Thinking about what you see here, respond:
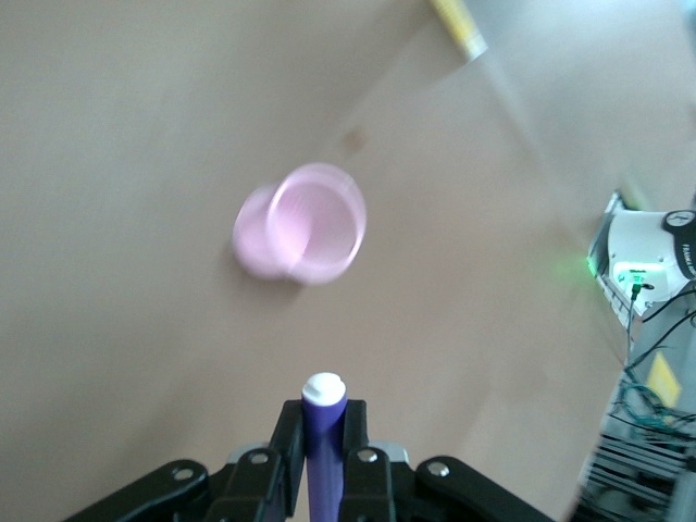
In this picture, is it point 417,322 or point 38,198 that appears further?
point 417,322

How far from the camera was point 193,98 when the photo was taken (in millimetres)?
399

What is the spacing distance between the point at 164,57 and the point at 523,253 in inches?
22.11

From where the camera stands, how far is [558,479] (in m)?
0.711

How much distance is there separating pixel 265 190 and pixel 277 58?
145 millimetres

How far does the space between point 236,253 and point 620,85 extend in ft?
2.983

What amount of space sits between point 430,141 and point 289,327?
0.314 metres

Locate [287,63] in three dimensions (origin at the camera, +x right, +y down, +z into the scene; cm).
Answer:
(-6.9, -21.9, 45.4)

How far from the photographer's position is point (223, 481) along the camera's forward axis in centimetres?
11.5

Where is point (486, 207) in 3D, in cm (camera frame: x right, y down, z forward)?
(20.2, -8.8, 62.9)

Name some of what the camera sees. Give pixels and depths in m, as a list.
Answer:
- purple pen (324, 397): 0.142 m

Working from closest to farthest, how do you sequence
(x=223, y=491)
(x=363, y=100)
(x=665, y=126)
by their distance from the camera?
(x=223, y=491), (x=363, y=100), (x=665, y=126)

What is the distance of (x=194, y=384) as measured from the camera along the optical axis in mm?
392

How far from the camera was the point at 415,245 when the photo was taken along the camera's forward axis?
0.548 m

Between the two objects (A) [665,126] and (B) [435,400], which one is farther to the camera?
(A) [665,126]

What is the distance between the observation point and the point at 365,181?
0.507 metres

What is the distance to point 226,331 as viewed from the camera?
0.411 metres

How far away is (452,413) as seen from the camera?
1.886 ft
